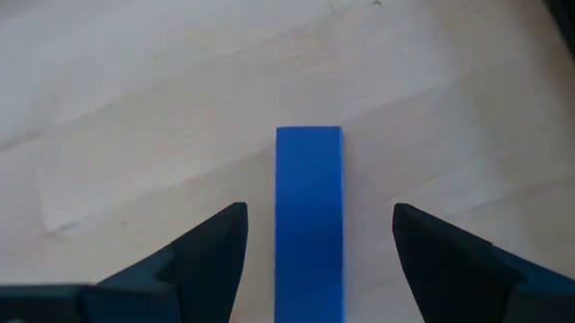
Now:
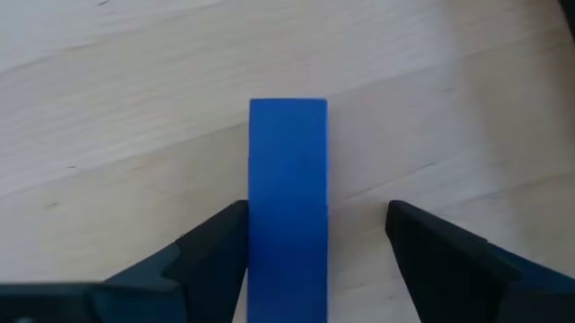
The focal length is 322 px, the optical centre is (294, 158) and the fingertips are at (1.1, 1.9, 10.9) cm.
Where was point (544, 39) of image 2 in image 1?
[541, 54]
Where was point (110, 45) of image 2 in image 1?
[163, 87]
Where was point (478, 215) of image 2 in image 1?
[487, 219]
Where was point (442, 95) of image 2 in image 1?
[445, 113]
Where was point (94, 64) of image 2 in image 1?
[151, 104]
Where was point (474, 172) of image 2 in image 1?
[480, 181]
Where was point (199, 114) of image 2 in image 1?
[237, 142]
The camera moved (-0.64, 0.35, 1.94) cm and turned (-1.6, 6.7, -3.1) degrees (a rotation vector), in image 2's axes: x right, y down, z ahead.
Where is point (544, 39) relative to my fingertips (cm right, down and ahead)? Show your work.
In image 1: (541, 54)
Lens distortion: small
With the camera's turn undone = (541, 54) rotated by (1.6, -6.7, 3.1) degrees = (493, 64)
Shift in x = 493 - 544 = -51 px
Pixels from centre = 493 - 294 = 199 px
Depth = (focal length * move right - pixels from centre * move ahead) / shift = (322 * (-0.64) - 199 * 1.94) / (-51) = (-206.08 - 386.06) / (-51) = -592.14 / (-51) = 11.6 cm
Right of the camera = (x - centre x) * depth / focal length = (544 - 294) * 11.6 / 322 = 9.0 cm
Down from the camera = (y - centre y) * depth / focal length = (39 - 158) * 11.6 / 322 = -4.3 cm
From the fingertips = (right, down, depth) - fingertips = (9.0, -4.3, 11.6) - (1.1, 1.9, 10.9) = (7.9, -6.2, 0.7) cm
Would the fingertips close on that exact spot? no
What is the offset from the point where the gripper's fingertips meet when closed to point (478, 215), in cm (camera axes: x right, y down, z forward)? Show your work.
In image 1: (487, 219)
Lens distortion: small
With the camera's turn undone = (487, 219) rotated by (1.6, -6.7, 3.1) degrees = (435, 215)
Shift in x = 435 - 478 = -43 px
Pixels from centre = 435 - 294 = 141 px
Depth = (focal length * move right - pixels from centre * move ahead) / shift = (322 * (-0.64) - 141 * 1.94) / (-43) = (-206.08 - 273.54) / (-43) = -479.62 / (-43) = 11.2 cm
Right of the camera = (x - centre x) * depth / focal length = (478 - 294) * 11.2 / 322 = 6.4 cm
Down from the camera = (y - centre y) * depth / focal length = (215 - 158) * 11.2 / 322 = 2.0 cm
From the fingertips = (right, down, depth) - fingertips = (6.4, 2.0, 11.2) - (1.1, 1.9, 10.9) = (5.3, 0.1, 0.3) cm
Would the fingertips close on that exact spot? no
